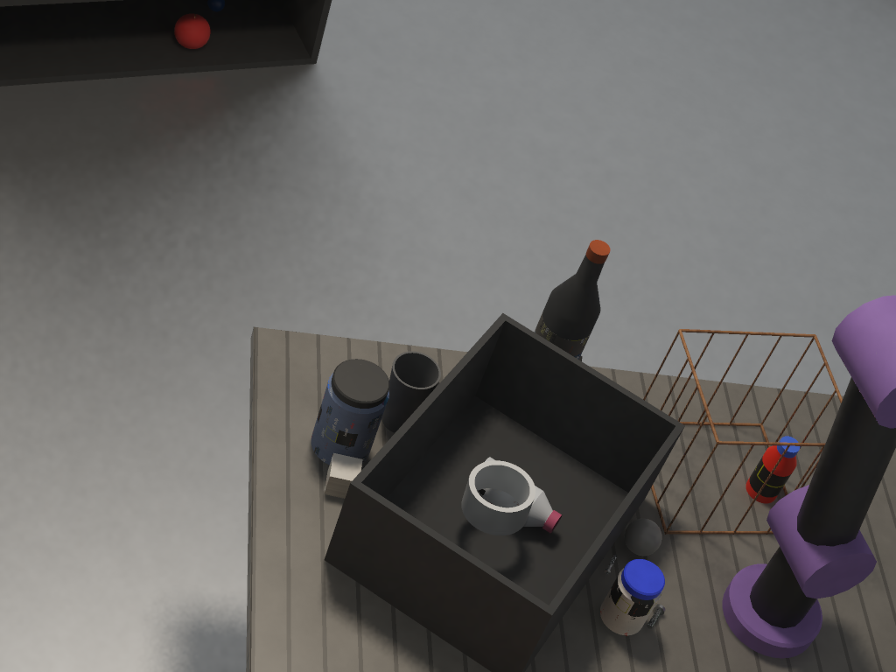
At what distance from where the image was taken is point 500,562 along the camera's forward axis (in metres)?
2.319

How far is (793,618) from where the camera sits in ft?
7.564

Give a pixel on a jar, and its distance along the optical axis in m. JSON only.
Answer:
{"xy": [351, 410], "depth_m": 2.268}

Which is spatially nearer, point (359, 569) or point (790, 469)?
point (359, 569)

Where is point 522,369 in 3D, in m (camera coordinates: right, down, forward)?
(0.107, 0.048, 2.430)

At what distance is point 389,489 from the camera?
2328 mm

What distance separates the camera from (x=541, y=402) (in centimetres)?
244.8

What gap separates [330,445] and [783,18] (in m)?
2.728

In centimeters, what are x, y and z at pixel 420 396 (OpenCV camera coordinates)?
(-3.8, 8.4, 236.0)

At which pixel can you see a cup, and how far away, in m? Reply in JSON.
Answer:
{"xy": [409, 387], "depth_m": 2.342}

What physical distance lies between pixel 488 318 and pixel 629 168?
26.51 inches

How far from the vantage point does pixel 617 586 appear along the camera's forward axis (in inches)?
88.39

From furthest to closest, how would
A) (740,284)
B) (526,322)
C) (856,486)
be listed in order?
(740,284), (526,322), (856,486)

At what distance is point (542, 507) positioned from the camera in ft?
7.663

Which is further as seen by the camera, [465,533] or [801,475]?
[801,475]

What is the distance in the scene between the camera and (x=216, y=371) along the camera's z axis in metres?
3.292

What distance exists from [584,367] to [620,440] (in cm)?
12.4

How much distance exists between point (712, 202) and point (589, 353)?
0.650m

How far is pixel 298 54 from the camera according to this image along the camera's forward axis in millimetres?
3975
